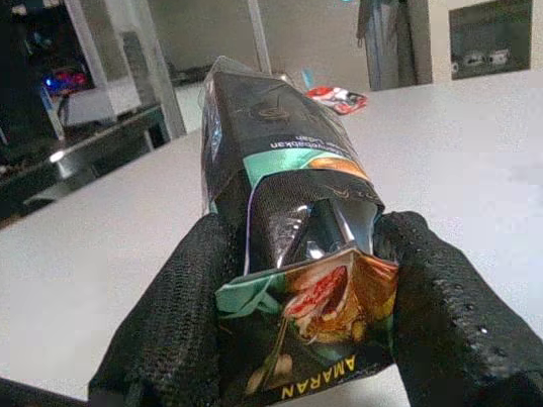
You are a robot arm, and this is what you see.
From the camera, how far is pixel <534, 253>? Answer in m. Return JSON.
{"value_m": 0.213}
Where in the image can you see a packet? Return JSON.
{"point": [294, 191]}
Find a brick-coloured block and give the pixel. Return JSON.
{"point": null}
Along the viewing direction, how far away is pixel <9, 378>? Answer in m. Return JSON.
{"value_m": 0.205}
